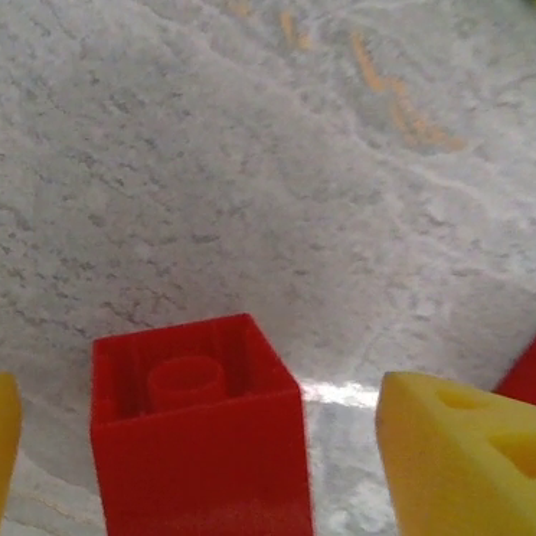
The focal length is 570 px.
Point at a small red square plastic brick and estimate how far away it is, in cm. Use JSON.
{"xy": [199, 457], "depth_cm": 8.0}
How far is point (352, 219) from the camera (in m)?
0.115
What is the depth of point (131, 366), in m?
0.104
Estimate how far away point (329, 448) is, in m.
0.121
